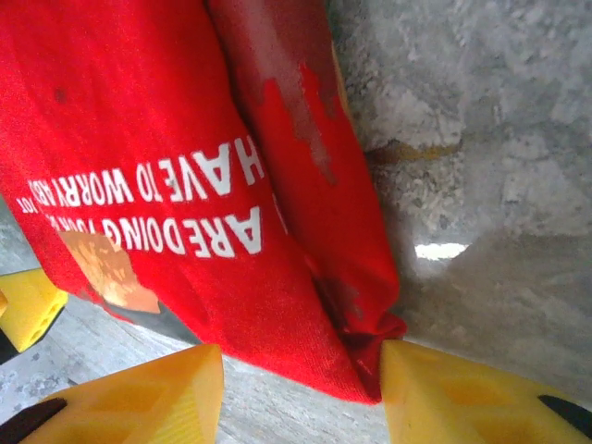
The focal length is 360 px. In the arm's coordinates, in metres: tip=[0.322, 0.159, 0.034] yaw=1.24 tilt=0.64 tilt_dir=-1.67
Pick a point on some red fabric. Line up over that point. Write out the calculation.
Red fabric: pixel (116, 85)
Where the gripper would land: (301, 359)
Error right in the image ≈ -0.046 m
Error up in the image ≈ 0.063 m
Image right, in the arm's axes = (cos(yaw), sin(yaw)) = (cos(1.24), sin(1.24)) = (0.325, 0.946)
Image up, in the arm's axes = (-sin(yaw), cos(yaw)) = (-0.946, 0.325)
Move = error right × image right + error up × image up = -0.046 × (0.325, 0.946) + 0.063 × (-0.946, 0.325) = (-0.075, -0.023) m
Goal = tip + move = (0.322, 0.159) + (-0.075, -0.023) = (0.247, 0.136) m
Distance to move = √((-0.075)² + (-0.023)²) = 0.078 m
Lined up already (within 0.02 m)? 0.078 ≥ 0.02, so no
